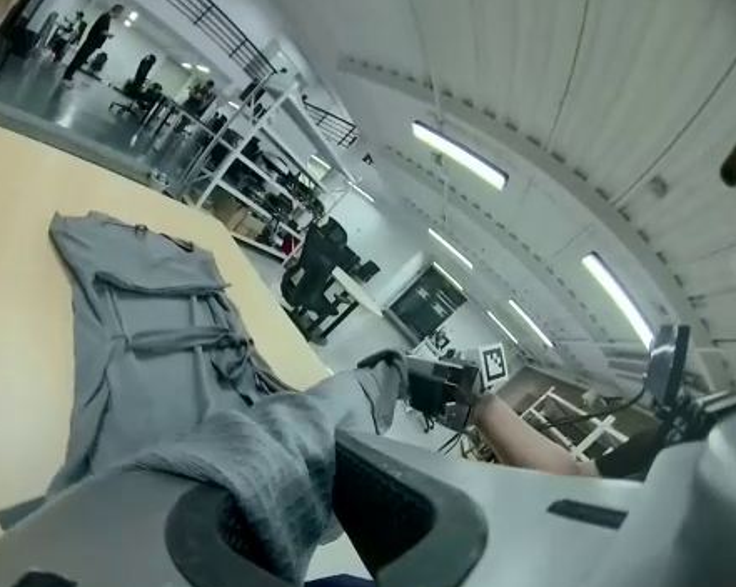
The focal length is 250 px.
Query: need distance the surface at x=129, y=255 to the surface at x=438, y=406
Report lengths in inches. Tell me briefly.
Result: Straight-line distance, the surface at x=129, y=255 to the surface at x=438, y=406: 25.5 inches.
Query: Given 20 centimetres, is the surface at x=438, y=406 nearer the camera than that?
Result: No.
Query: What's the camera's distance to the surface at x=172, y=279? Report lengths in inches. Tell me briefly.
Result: Relative to the camera, the surface at x=172, y=279 sits at a depth of 16.8 inches.
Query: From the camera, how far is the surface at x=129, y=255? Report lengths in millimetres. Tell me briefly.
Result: The surface at x=129, y=255 lies at roughly 362 millimetres from the camera.
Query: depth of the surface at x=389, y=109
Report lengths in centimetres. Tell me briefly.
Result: The estimated depth of the surface at x=389, y=109 from the camera is 318.8 centimetres.
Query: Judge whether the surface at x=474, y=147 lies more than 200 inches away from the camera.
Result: No.
